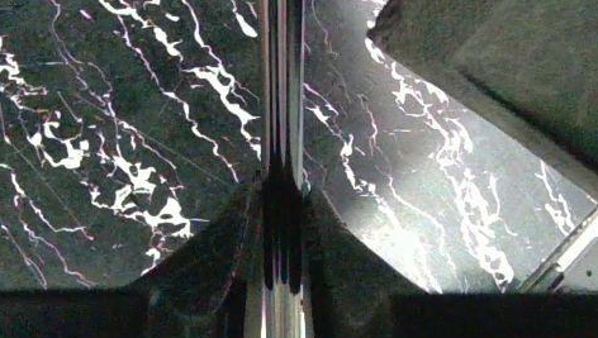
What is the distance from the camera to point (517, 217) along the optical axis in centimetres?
53.8

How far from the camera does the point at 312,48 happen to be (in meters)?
0.49

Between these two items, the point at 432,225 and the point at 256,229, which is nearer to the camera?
the point at 256,229

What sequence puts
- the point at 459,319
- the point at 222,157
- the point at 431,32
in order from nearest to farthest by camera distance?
the point at 459,319, the point at 431,32, the point at 222,157

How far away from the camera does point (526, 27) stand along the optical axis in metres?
0.08

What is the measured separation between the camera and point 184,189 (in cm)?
43.3

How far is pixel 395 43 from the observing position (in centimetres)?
8.3

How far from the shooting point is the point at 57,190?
401 millimetres

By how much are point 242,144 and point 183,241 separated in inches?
3.60

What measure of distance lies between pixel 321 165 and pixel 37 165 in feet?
0.74

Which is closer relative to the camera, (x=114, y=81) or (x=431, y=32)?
(x=431, y=32)

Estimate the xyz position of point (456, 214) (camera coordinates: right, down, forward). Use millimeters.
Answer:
(147, 42, 515)

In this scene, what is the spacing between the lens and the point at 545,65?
0.08 metres

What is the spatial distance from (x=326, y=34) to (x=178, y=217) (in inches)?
8.42

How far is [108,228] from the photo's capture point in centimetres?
40.8

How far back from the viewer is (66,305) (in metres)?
0.03

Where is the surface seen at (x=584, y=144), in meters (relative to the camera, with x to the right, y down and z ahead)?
(0.049, -0.004, 0.094)

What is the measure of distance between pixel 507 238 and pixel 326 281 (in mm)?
489

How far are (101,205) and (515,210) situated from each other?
14.97 inches

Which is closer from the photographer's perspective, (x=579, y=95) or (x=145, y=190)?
(x=579, y=95)

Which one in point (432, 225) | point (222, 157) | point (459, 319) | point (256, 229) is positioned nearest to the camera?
point (459, 319)

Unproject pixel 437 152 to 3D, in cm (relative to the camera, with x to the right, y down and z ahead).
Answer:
(13.1, -1.6, 51.9)

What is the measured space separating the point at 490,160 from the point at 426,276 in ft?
0.45
